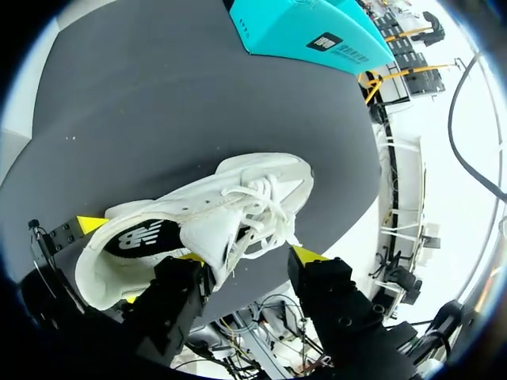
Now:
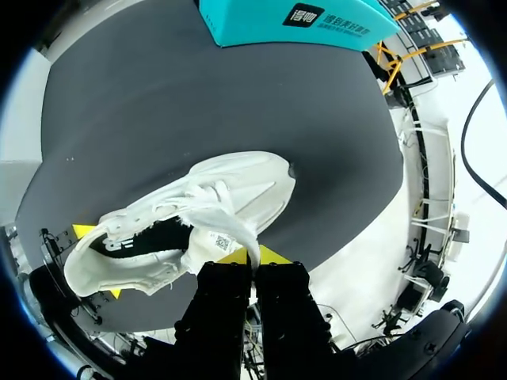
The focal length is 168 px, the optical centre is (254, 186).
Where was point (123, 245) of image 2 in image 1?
[143, 242]
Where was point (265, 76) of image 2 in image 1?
[286, 88]
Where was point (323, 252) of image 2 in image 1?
[322, 247]
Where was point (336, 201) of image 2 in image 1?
[333, 202]
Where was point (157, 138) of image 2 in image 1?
[187, 127]
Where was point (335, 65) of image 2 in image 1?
[336, 85]
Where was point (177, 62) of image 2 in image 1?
[210, 57]
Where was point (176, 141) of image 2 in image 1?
[207, 134]
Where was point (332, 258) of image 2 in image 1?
hidden
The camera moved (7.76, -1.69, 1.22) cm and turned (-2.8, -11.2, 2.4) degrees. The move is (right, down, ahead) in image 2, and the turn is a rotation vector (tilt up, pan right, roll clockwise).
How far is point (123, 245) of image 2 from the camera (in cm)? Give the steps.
Same point in image 1: (143, 242)
Lens distortion: too large to triangulate
Estimated depth ≈ 14.9 cm
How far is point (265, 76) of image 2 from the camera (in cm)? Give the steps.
Same point in image 1: (286, 88)
Lens distortion: too large to triangulate
Estimated depth ≈ 21.7 cm
